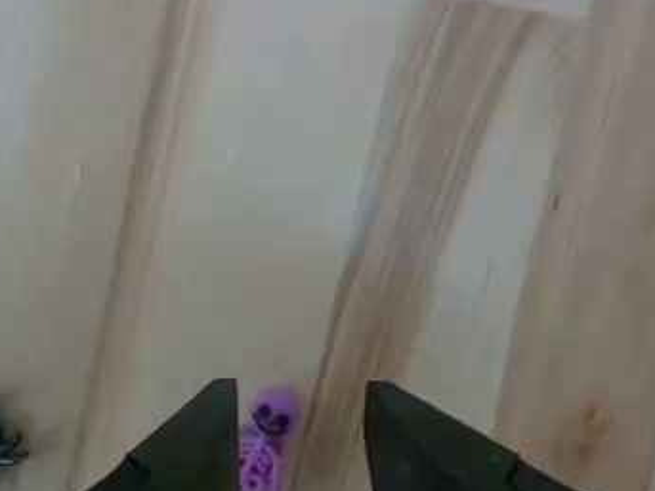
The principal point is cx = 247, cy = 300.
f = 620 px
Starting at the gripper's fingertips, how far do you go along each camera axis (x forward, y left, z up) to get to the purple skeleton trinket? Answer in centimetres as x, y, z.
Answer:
(4.2, 0.6, -1.8)
